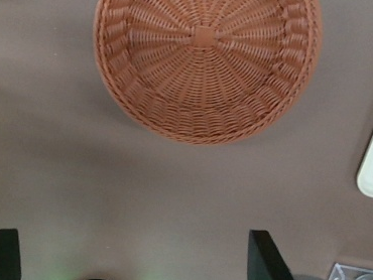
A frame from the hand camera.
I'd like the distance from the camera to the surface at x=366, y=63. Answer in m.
0.563 m.
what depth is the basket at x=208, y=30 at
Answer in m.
0.533 m.
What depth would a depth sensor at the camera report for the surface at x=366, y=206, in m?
0.664 m.
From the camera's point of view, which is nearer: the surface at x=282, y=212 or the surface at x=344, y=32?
The surface at x=344, y=32.
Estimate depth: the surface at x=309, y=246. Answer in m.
0.701 m.
